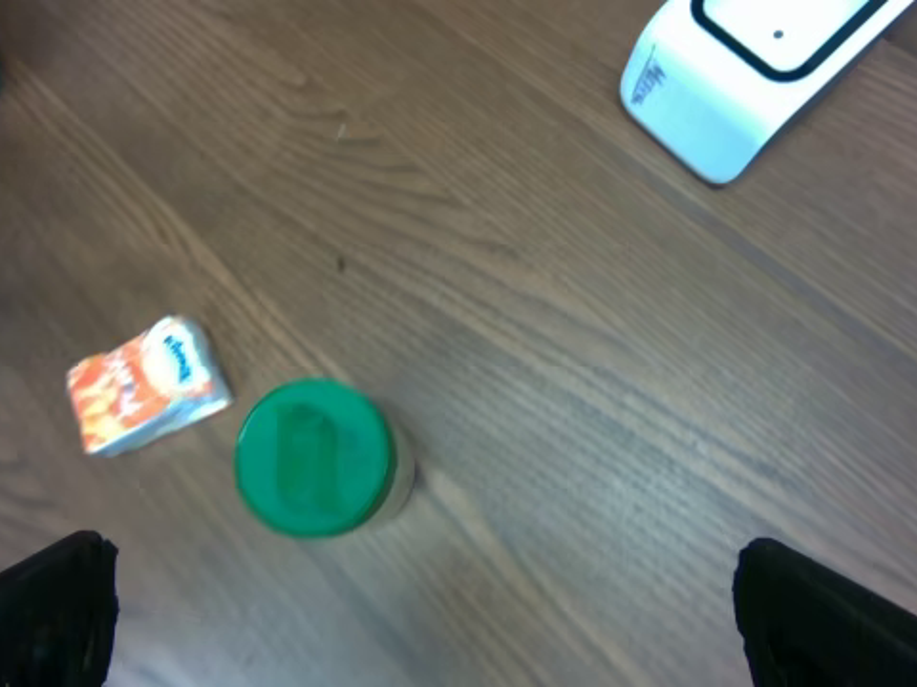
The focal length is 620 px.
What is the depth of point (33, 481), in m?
0.349
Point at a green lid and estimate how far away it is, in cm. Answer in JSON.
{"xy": [316, 447], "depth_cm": 25.4}
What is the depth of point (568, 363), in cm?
33.9
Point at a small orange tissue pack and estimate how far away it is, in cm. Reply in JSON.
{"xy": [146, 388], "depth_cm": 32.3}
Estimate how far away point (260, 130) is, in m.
0.398
